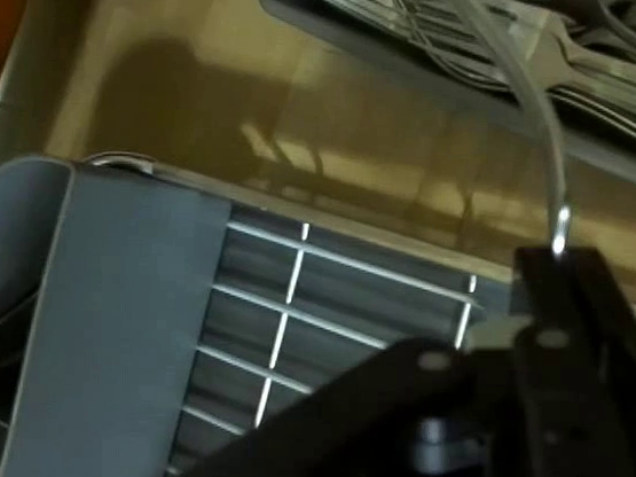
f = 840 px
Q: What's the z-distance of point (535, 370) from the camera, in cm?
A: 11.4cm.
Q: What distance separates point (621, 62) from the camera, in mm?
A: 329mm or so.
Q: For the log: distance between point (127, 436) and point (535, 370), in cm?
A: Around 30.1cm, point to point.
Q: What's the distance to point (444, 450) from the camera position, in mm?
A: It's 121mm away.
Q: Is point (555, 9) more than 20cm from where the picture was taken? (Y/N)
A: Y
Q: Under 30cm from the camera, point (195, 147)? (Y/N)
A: N
